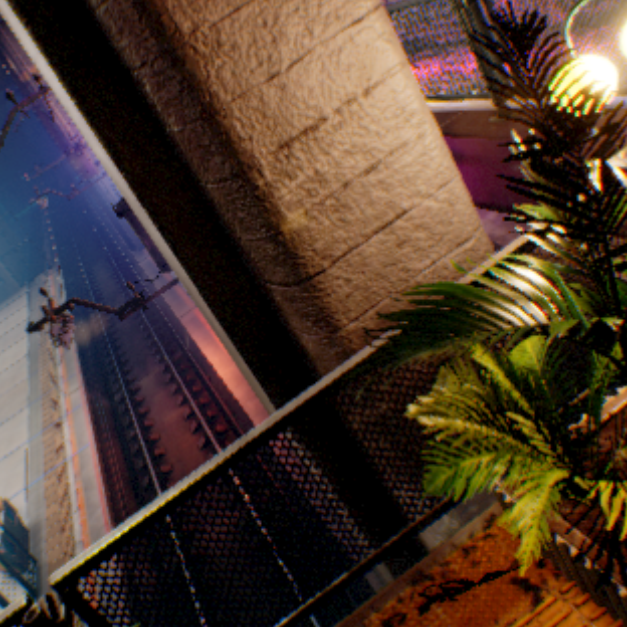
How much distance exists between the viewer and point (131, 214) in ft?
37.4

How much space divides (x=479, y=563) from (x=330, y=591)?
83cm

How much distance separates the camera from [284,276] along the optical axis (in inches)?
160

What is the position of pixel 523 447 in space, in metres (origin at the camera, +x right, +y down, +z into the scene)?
(0.90, 0.58, 3.14)

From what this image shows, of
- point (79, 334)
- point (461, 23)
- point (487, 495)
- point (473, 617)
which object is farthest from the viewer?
point (79, 334)

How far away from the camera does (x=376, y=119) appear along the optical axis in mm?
3910

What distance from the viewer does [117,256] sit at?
41.1m

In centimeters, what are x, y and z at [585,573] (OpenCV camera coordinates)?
(114, 112, 315)

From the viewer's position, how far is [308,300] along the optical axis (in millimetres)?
4132

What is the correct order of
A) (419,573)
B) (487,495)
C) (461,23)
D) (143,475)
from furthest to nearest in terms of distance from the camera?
1. (143,475)
2. (461,23)
3. (487,495)
4. (419,573)

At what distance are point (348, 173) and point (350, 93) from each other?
0.47 m

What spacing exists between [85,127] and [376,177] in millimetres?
2080

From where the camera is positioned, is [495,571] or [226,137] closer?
[495,571]

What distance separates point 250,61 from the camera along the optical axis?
3.49m

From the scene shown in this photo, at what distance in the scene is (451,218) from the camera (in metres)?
4.33

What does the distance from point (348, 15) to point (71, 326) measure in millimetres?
9423

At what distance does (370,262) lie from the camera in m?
4.18

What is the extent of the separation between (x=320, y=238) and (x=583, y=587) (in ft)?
7.18

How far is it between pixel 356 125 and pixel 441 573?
257cm

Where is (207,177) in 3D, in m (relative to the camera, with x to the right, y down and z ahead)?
(-0.67, -0.84, 3.84)

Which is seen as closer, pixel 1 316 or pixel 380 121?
pixel 380 121

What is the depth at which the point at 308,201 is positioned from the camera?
3.88 m

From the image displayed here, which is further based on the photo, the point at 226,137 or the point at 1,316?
the point at 1,316
